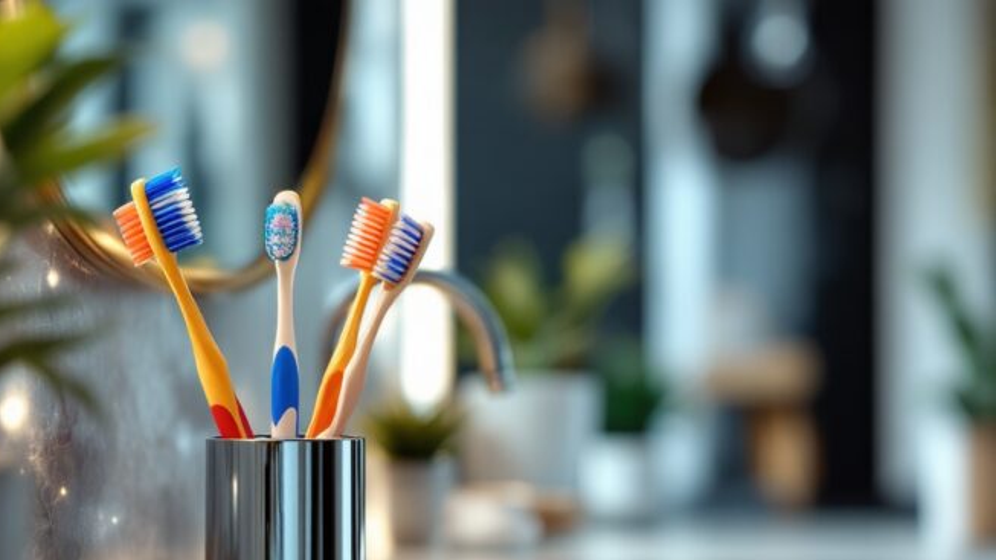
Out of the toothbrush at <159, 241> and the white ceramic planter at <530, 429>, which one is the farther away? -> The farther one is the white ceramic planter.
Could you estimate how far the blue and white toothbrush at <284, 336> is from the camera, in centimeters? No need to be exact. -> That's 108 cm.
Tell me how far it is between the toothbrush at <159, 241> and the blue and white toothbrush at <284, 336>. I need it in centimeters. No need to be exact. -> The distance is about 7 cm.
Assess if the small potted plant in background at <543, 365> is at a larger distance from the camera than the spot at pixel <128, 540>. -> Yep
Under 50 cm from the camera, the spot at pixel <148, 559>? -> Nope
